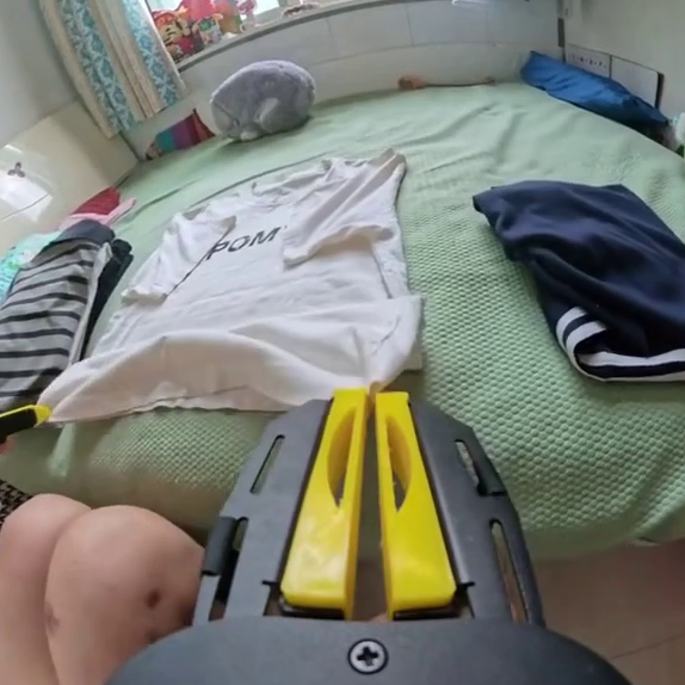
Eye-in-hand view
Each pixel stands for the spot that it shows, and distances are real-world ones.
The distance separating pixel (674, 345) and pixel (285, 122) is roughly 123.1 cm.
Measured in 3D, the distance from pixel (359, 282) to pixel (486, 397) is 17.9 cm.
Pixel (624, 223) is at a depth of 26.6 cm.
